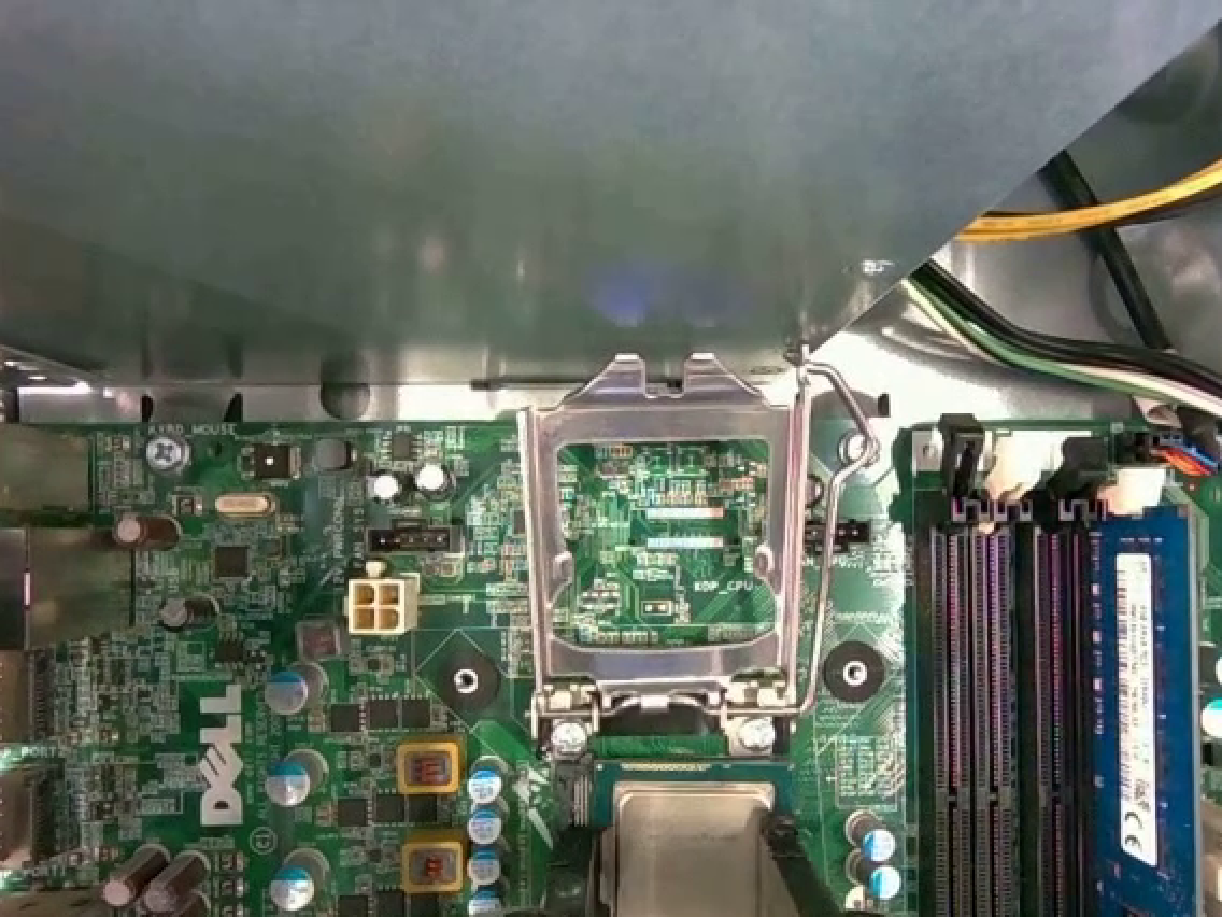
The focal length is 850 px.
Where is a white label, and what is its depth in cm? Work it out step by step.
Pixel: (1132, 565)
Opposite edges: (1133, 554), (1139, 859)
Size in pixels = √((1139 - 1133)² + (859 - 554)²) = 305 px
Real size ≈ 5.4 cm
Distance = focal length · real size / size in pixels = 850 · 5.4 / 305 = 15.0 cm
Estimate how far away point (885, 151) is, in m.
0.070
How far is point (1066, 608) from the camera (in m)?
0.163
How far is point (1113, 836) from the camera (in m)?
0.157
